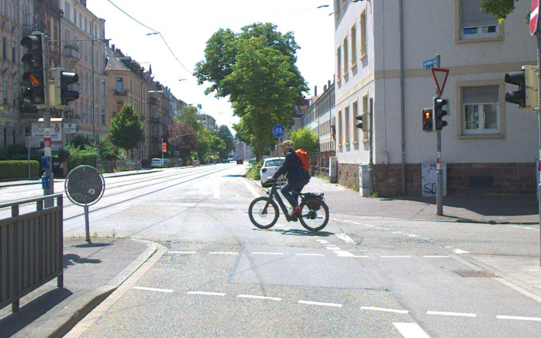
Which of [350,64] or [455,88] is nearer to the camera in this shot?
[455,88]

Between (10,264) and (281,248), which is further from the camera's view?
(281,248)

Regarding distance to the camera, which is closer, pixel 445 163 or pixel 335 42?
pixel 445 163

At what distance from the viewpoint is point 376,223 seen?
16.2 metres

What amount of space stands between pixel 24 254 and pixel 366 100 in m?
20.8

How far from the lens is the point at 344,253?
11.3 m

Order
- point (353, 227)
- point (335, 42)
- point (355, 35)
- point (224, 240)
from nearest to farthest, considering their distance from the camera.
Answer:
1. point (224, 240)
2. point (353, 227)
3. point (355, 35)
4. point (335, 42)

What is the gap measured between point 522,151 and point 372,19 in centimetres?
655

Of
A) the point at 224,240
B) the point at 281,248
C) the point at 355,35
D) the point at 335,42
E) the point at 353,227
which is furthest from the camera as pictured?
the point at 335,42

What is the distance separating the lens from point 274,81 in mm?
52937

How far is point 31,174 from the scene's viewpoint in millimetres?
48709

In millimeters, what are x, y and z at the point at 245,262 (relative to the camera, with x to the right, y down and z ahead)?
(-378, 1329, 10114)

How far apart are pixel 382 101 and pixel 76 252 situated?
14.7 m

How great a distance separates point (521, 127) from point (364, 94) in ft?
19.9

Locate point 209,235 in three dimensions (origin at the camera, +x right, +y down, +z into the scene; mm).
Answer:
(-1189, 1237, 13184)

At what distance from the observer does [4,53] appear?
192 feet

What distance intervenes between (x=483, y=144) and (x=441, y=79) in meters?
4.72

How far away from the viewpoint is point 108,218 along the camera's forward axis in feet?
56.4

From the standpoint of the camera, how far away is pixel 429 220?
58.1 ft

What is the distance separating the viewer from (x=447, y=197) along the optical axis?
21.5 metres

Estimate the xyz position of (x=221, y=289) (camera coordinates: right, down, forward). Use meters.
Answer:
(-0.59, 1.37, 8.15)

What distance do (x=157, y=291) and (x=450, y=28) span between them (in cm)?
1724

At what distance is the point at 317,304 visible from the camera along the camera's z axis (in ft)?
23.6
